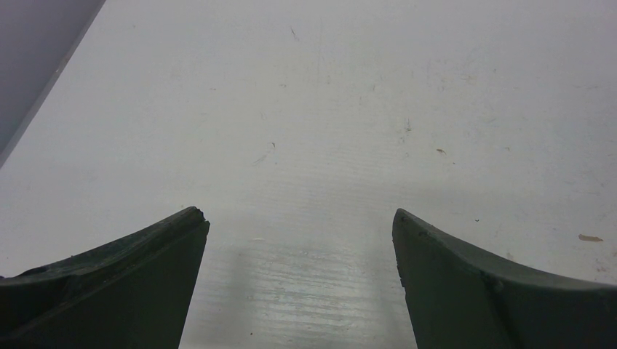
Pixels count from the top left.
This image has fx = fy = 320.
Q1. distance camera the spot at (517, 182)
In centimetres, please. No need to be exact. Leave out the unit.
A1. 20

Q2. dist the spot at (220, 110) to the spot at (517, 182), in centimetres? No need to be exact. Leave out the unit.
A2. 21

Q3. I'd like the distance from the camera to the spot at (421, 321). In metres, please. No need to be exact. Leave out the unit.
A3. 0.11

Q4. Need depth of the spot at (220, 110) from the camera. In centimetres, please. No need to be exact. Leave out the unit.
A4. 24

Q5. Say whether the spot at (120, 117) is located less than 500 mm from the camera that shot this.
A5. yes

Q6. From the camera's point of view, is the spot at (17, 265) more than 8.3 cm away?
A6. yes

